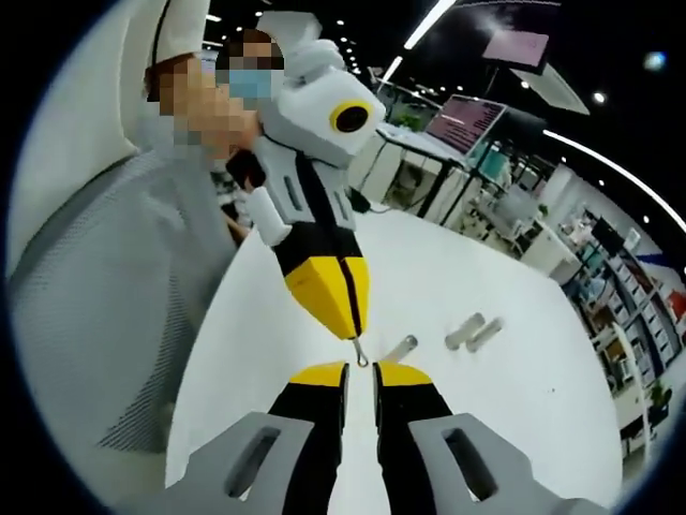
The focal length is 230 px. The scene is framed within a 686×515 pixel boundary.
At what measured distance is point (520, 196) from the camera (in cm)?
219.9

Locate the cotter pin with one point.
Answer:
[361, 354]

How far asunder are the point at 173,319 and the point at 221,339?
66 mm

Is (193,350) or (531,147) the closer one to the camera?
(193,350)

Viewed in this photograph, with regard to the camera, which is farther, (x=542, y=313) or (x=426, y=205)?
(x=426, y=205)

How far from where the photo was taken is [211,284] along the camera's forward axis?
243 mm

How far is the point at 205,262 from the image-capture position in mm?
233

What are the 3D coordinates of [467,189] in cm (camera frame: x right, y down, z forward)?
(106.8, -68.7, 187.7)

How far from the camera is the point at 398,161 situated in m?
1.810

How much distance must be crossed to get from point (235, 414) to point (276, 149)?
0.209m

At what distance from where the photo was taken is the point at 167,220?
0.173 metres

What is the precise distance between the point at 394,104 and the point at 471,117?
4836 millimetres

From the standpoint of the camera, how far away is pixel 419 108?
435.1 centimetres

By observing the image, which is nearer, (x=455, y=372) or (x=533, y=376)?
(x=455, y=372)

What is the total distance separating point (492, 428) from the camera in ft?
0.638

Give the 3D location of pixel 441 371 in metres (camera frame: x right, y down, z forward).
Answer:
(0.109, 0.138, 0.249)

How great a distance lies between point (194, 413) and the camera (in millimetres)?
126
